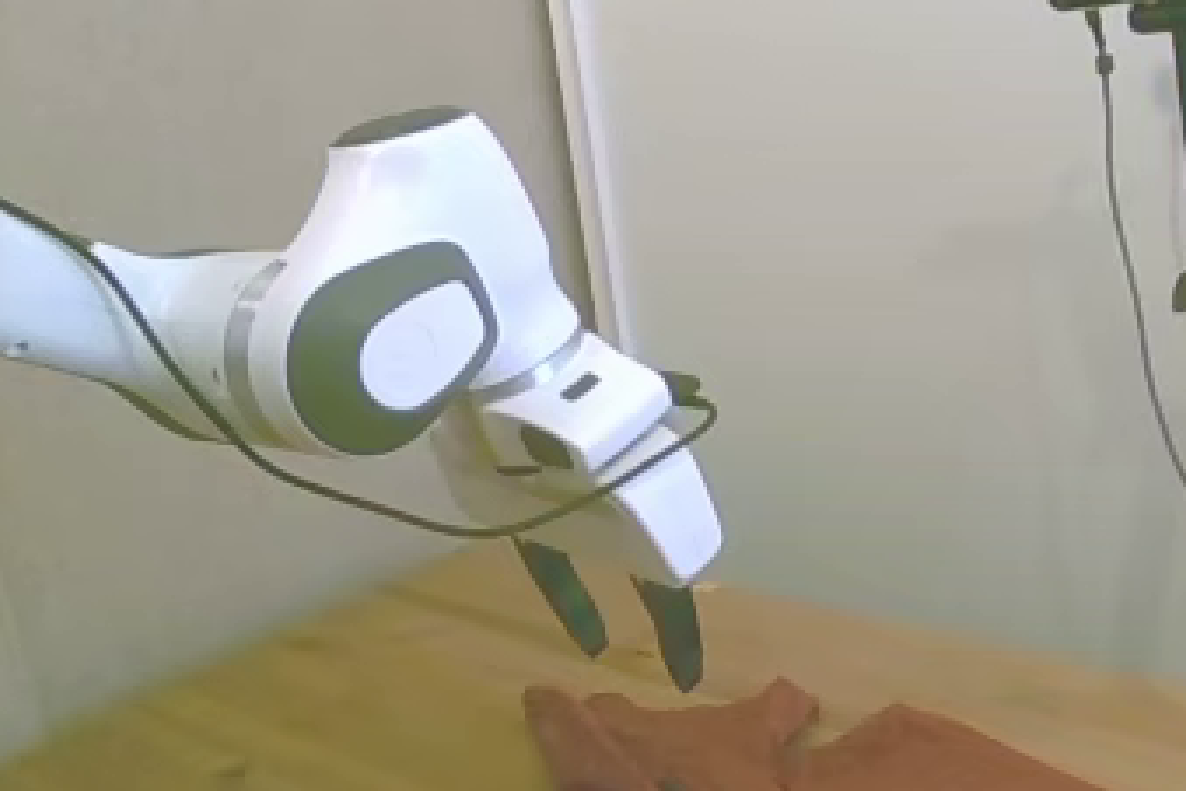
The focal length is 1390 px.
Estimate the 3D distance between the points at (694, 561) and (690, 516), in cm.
2.4
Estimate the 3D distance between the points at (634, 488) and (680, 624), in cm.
12.7
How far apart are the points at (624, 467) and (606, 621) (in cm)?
19.6
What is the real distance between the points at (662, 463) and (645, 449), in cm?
1.1
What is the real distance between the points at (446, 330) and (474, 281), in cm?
2.9
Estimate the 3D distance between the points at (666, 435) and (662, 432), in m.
0.003
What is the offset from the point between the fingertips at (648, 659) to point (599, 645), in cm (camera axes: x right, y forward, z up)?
-3.0, 1.9, 0.5
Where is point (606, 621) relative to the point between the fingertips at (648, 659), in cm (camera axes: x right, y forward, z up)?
-2.6, 2.1, 1.9
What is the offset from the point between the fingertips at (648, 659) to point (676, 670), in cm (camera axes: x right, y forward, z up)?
1.7, -4.5, 0.3
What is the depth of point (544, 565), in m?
0.82
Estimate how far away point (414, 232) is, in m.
0.64
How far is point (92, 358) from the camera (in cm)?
64.0
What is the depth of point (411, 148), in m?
0.64
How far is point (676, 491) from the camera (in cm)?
69.2
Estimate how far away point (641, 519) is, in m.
0.68
